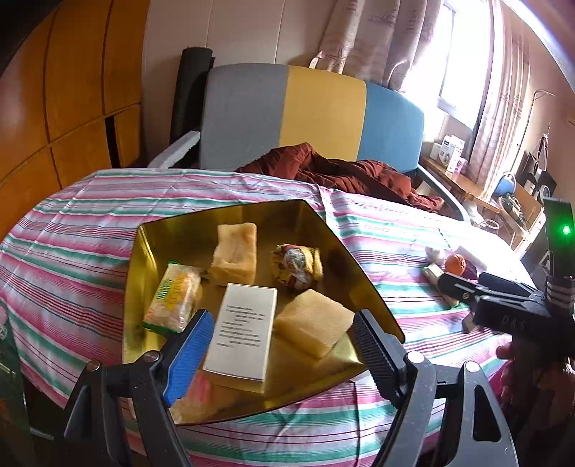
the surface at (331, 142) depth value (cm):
92.5
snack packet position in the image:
(173, 298)
